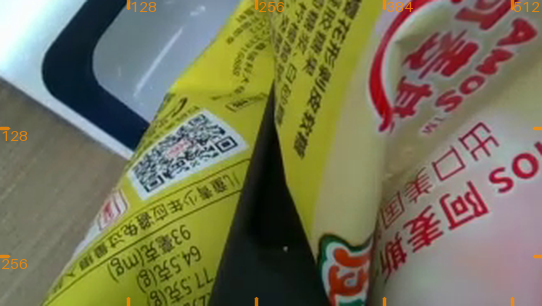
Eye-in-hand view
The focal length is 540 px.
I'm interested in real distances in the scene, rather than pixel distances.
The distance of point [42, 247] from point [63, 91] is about 0.125 m.
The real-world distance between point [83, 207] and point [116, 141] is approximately 0.098 m.
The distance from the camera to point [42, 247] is 0.254 m.
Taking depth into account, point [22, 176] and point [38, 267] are 0.053 m apart.
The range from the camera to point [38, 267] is 0.257 m.
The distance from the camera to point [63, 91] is 0.155 m.
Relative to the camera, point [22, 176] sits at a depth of 0.227 m.
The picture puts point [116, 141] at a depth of 0.177 m.
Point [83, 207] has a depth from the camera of 0.261 m.
